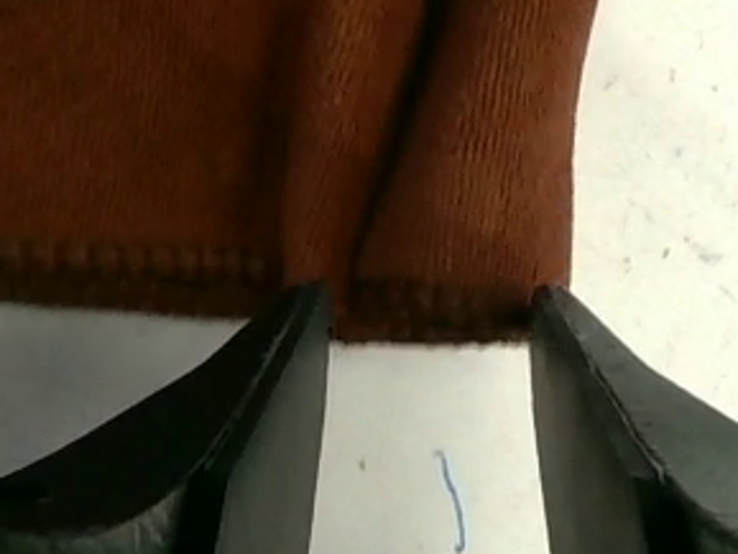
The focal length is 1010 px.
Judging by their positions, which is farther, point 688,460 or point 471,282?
point 471,282

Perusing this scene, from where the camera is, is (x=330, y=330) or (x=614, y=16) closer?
(x=330, y=330)

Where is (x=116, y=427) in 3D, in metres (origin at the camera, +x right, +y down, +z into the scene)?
(-0.023, 0.014, 0.095)

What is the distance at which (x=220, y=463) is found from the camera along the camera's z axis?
3.37 inches

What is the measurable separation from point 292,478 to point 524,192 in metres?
0.061

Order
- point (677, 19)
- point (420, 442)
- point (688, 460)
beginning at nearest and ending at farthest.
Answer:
point (688, 460), point (420, 442), point (677, 19)

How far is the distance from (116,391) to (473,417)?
7.8cm

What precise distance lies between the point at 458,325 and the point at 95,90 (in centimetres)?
6.5

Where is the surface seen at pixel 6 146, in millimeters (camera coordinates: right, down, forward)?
(-51, -18, 143)

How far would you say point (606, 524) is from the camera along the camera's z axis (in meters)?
0.089

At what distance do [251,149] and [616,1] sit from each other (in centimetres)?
10.3

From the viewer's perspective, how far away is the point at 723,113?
0.241 m

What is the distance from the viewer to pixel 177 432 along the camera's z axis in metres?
0.093

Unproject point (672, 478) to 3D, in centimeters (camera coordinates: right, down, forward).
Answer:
(2.4, 1.6, 8.0)

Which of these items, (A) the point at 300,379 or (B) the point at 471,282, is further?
(B) the point at 471,282

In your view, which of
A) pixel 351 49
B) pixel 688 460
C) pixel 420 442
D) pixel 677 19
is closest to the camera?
pixel 688 460

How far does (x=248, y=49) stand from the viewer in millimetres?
154

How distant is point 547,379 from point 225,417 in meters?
0.054

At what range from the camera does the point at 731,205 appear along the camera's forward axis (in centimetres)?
24.9

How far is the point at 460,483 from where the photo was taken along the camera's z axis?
0.213 m

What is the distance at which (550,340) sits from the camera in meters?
0.131

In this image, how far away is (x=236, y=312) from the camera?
6.44 inches

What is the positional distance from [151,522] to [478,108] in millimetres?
101
